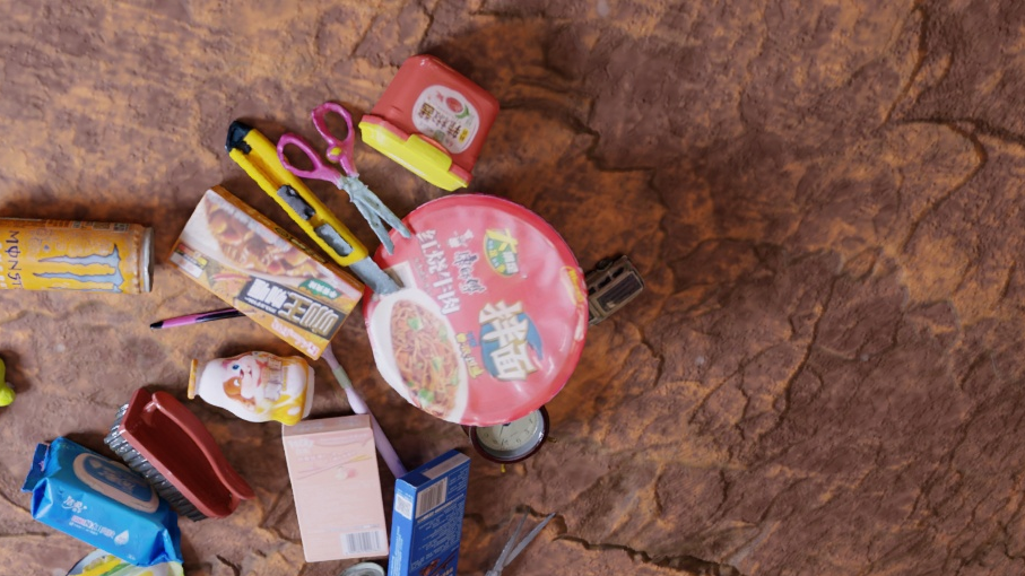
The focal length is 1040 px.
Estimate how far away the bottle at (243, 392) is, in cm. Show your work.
Edge pixels: (189, 381), (314, 391)
Actual span across the line of sight ≈ 11.1 cm
Span in pixels = √((314 − 189)² + (391 − 381)²) = 125 px
Depth = focal length × actual span ÷ span in pixels = 1040 × 11.1 ÷ 125 = 92.4 cm
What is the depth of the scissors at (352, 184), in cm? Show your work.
Edge pixels: (311, 113), (411, 235)
Actual span across the line of sight ≈ 12.8 cm
Span in pixels = √((411 − 311)² + (235 − 113)²) = 158 px
Depth = focal length × actual span ÷ span in pixels = 1040 × 12.8 ÷ 158 = 84.3 cm
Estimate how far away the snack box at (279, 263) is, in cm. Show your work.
Edge pixels: (187, 221), (341, 325)
Actual span across the line of sight ≈ 15.7 cm
Span in pixels = √((341 − 187)² + (325 − 221)²) = 186 px
Depth = focal length × actual span ÷ span in pixels = 1040 × 15.7 ÷ 186 = 87.8 cm
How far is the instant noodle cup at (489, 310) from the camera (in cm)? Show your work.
Edge pixels: (476, 194), (476, 426)
Actual span across the line of sight ≈ 19.6 cm
Span in pixels = 426 − 194 = 232 px
Depth = focal length × actual span ÷ span in pixels = 1040 × 19.6 ÷ 232 = 87.9 cm
